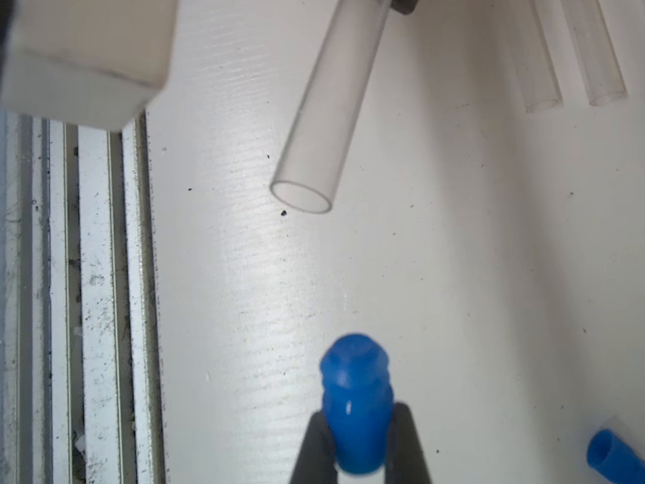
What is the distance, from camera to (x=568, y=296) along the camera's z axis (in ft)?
0.653

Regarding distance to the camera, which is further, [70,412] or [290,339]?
[70,412]

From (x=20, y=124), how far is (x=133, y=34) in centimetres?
27.3

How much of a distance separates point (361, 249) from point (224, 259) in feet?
0.246

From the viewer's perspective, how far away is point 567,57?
0.205 metres

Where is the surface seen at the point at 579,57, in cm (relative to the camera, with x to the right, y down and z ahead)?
(13.0, -8.7, 20.3)

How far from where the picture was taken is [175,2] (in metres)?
0.067

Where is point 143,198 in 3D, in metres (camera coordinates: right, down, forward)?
(-0.103, -0.025, 0.256)

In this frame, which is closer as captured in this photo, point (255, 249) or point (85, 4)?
point (85, 4)

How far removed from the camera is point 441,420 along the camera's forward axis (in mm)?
209

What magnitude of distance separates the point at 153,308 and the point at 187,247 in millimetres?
37

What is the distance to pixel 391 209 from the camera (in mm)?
221

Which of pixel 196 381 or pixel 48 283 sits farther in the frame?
pixel 48 283

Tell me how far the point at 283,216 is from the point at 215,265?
0.147 feet

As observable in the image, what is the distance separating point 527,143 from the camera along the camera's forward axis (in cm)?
20.7

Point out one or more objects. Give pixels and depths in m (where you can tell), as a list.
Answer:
- white desk [590,245]: 0.198 m
- clear tube [331,98]
- blue stopper [350,393]: 0.090 m

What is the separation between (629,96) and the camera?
197mm

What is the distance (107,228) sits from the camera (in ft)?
0.847
